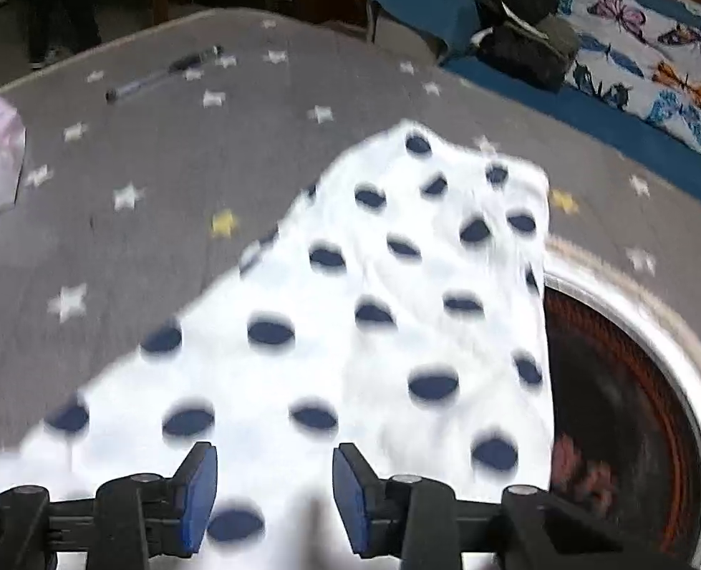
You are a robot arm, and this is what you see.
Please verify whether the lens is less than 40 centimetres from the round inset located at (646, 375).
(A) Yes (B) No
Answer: (A) Yes
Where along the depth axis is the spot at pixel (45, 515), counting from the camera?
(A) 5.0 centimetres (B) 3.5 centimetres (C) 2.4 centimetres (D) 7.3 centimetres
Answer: (D) 7.3 centimetres
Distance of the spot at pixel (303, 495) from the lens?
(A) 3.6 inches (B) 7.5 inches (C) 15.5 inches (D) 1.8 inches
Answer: (B) 7.5 inches
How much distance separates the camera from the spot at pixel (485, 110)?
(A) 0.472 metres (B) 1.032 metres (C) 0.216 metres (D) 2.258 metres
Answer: (A) 0.472 metres
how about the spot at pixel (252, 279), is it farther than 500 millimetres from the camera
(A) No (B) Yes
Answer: (A) No
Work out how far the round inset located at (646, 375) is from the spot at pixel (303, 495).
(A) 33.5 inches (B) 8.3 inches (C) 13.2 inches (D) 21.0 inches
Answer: (B) 8.3 inches
